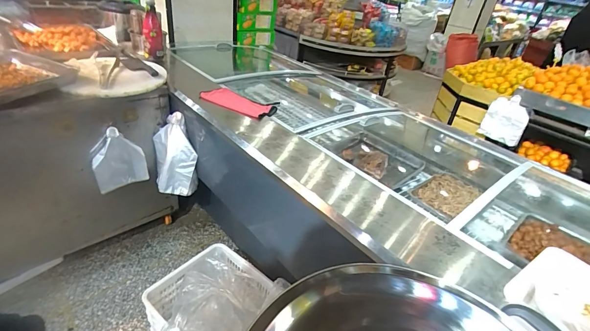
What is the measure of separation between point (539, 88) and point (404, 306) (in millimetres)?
2595

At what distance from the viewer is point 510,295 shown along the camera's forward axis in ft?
1.792

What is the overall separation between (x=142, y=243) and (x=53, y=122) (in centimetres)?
78.2

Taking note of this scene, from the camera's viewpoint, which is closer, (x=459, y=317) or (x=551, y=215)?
(x=459, y=317)

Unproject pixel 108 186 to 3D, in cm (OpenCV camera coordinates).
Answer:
(-77.1, 8.8, 132.3)

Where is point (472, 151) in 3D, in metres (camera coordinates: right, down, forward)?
(0.924, -0.072, 1.659)

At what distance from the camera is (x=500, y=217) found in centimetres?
141.2

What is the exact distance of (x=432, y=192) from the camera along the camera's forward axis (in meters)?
1.362

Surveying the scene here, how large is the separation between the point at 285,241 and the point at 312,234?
0.421 ft

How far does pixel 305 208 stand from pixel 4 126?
43.25 inches

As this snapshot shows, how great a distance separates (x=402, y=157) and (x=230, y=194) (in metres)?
0.881

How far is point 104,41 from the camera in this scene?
1799 millimetres

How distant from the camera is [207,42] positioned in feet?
6.967

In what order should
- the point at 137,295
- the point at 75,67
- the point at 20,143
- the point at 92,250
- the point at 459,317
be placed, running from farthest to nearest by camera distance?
the point at 92,250, the point at 137,295, the point at 75,67, the point at 20,143, the point at 459,317

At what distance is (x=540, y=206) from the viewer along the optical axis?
1.338m

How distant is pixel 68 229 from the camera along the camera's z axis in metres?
1.348

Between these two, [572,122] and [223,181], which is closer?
[223,181]

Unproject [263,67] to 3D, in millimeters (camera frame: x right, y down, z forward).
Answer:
(-210, -662, 2157)

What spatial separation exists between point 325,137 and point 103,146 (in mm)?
1091

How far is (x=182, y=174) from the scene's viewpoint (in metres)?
1.392

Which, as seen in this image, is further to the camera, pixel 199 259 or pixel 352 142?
pixel 352 142

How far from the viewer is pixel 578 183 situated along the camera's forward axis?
125.7 centimetres

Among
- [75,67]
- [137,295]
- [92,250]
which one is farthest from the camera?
[92,250]
